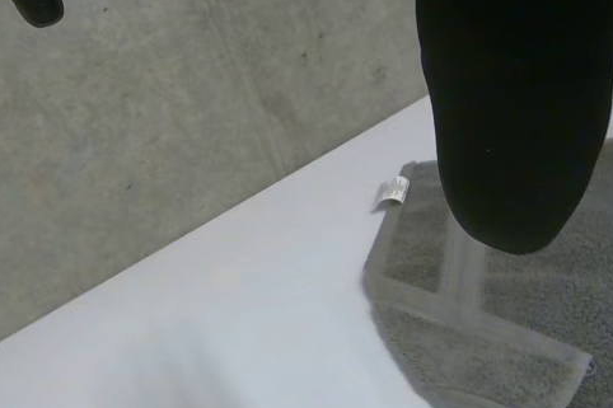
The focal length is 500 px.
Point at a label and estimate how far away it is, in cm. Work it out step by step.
Position in the image: (392, 192)
Edges: (376, 194), (408, 188)
Size in pixels = sqrt((408 - 376)^2 + (194 - 188)^2) = 33 px
Physical size: about 3.9 cm
Distance from the camera = focal length * physical size / size in pixels = 500 * 3.9 / 33 = 59.1 cm
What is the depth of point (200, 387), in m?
0.428
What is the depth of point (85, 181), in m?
0.637
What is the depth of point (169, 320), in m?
0.532
